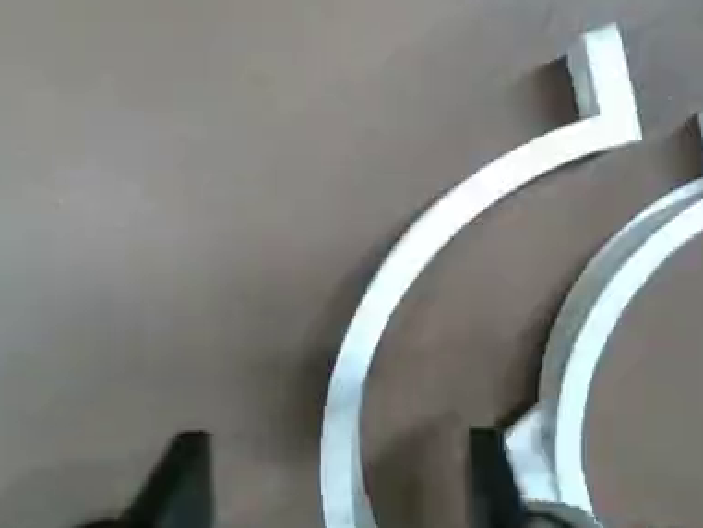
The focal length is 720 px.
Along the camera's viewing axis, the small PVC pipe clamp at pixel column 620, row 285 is 6.3in out.
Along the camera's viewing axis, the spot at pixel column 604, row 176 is 6.9in out.
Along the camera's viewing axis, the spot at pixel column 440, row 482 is 7.5in out.
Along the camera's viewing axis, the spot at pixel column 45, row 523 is 7.9in out.
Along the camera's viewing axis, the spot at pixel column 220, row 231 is 7.3in out.
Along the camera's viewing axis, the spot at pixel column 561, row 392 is 6.4in out.
